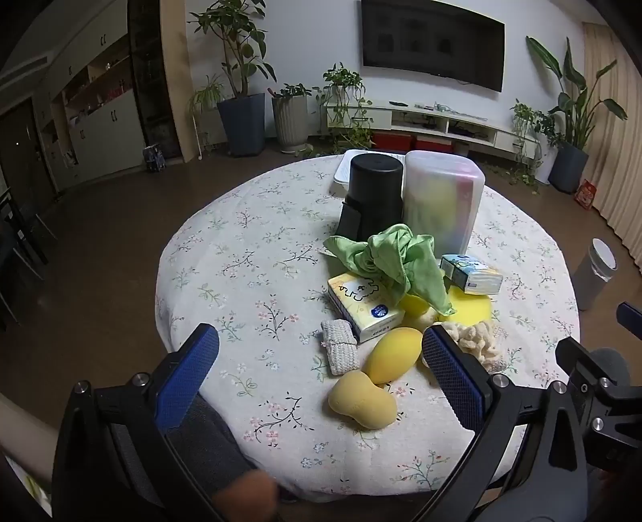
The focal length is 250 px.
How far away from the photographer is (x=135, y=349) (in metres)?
0.720

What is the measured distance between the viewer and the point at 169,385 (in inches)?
2.49

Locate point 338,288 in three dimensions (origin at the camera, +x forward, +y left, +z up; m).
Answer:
(0.257, -0.020, -0.033)

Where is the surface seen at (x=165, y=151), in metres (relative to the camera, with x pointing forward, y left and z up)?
(2.029, 1.577, 1.079)

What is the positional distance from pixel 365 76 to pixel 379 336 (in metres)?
2.207

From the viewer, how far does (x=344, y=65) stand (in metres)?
1.627

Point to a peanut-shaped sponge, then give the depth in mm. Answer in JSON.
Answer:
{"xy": [361, 400], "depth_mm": 162}

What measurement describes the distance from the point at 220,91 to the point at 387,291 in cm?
233.2

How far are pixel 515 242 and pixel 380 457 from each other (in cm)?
39.9

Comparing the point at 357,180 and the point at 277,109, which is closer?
the point at 357,180

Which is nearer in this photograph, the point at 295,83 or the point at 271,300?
the point at 271,300

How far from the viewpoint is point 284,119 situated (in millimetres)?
1709

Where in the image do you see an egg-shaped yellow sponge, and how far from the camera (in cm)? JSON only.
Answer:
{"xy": [393, 353], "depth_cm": 19.1}

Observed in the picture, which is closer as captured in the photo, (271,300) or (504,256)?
(271,300)

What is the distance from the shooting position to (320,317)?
25.9 cm

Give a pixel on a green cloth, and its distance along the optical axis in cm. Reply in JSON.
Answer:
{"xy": [385, 261], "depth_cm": 22.0}

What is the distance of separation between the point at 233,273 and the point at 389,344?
217 millimetres

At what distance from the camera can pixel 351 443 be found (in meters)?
0.159

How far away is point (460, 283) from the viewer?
23.7 centimetres

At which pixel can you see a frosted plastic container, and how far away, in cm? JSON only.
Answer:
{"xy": [441, 197], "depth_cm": 26.8}

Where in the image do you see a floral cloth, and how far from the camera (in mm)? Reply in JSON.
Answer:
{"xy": [249, 281], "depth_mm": 302}

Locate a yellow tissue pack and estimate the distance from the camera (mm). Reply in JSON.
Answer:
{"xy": [363, 307], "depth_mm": 234}

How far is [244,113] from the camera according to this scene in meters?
1.667
